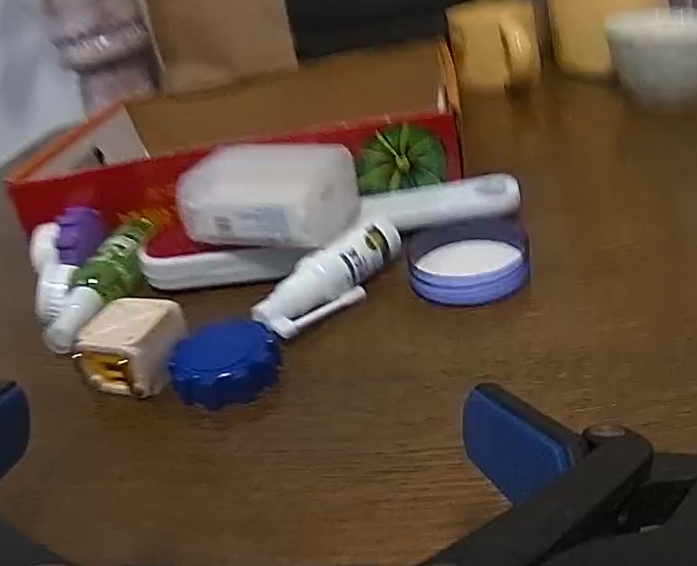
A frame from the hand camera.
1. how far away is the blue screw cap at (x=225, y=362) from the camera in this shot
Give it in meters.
Close to 0.300 meters.
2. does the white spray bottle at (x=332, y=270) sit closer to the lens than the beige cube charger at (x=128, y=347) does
no
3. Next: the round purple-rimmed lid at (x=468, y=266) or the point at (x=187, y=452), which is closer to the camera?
The point at (x=187, y=452), it seems.
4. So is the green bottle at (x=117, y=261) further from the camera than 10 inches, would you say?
yes
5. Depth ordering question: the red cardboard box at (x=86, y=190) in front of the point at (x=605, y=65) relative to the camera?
yes
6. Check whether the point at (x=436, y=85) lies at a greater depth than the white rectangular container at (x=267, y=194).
yes
